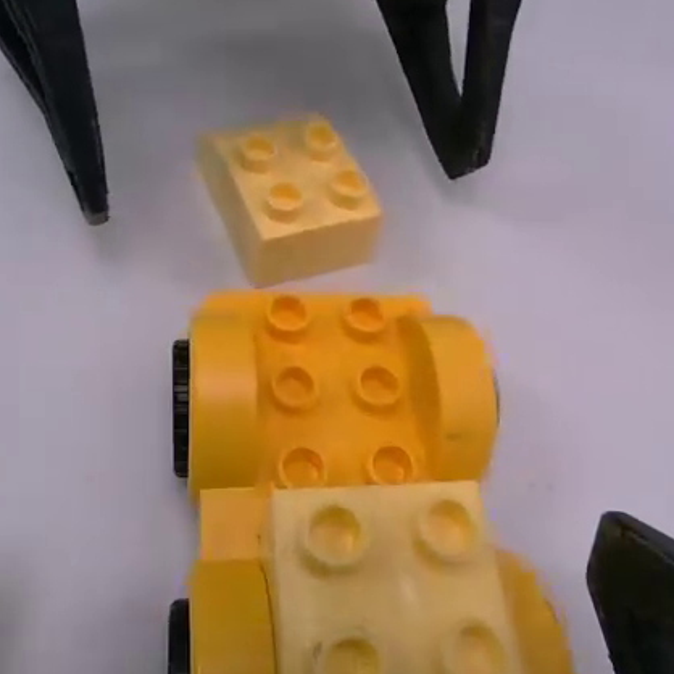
Question: Where's the wheeled orange-yellow plastic chassis at pixel <337, 350> relative to you, gripper frame, all three ways?
Answer: Roughly 11 millimeters right, 12 millimeters up and 42 millimeters forward.

Question: From the tips of the fingers, how far is it to the similar block at pixel <394, 581>?
Answer: The similar block at pixel <394, 581> is 17 millimeters away.

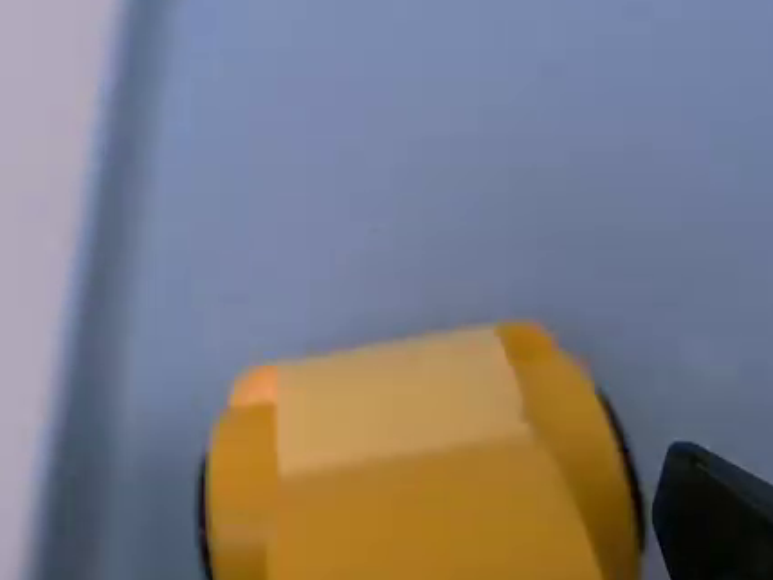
Question: From the tips of the fingers, how far is it to the yellow-orange taxi at pixel <431, 548>?
Answer: The yellow-orange taxi at pixel <431, 548> is 22 millimeters away.

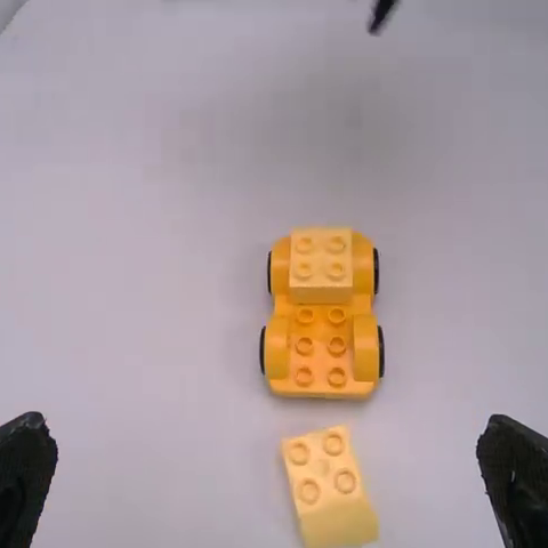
Question: From the tips of the fingers, how far is it to the fitted block at pixel <321, 265>?
Answer: The fitted block at pixel <321, 265> is 143 millimeters away.

